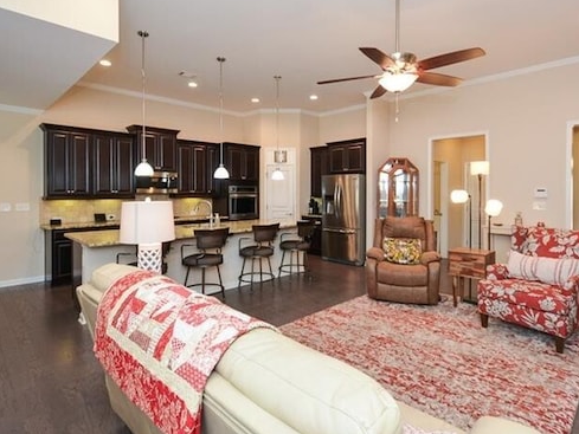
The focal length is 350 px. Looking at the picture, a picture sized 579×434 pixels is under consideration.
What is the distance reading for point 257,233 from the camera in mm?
4879

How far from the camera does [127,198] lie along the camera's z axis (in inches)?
244

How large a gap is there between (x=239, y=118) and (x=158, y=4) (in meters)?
4.83

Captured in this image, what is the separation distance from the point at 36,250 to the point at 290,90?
16.2 feet

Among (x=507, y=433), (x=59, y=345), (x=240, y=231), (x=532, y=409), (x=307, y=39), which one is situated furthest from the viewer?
(x=240, y=231)

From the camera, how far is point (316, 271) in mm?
6171

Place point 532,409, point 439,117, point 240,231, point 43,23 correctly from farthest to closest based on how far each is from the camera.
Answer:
point 439,117
point 240,231
point 43,23
point 532,409

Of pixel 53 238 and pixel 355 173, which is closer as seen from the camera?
pixel 53 238

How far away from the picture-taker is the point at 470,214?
24.3ft

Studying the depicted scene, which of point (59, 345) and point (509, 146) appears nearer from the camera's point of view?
point (59, 345)

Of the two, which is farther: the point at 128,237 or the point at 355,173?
the point at 355,173

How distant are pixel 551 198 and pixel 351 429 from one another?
5.57 meters

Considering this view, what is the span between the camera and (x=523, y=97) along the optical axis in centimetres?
506

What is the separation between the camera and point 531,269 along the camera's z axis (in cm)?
346

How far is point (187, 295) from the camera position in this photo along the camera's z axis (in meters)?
1.41

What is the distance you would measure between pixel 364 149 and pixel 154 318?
5.92 metres

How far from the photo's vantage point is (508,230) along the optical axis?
17.3ft

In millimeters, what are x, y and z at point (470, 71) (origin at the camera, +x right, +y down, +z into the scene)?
(2786, -2241, 5184)

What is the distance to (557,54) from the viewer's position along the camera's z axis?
4487 millimetres

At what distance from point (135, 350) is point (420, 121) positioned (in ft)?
20.2

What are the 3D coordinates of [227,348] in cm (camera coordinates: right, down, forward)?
(-19, 40, 110)

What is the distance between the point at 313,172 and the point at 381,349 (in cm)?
537

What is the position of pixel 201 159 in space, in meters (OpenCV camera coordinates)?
(-1.76, -1.18, 7.05)
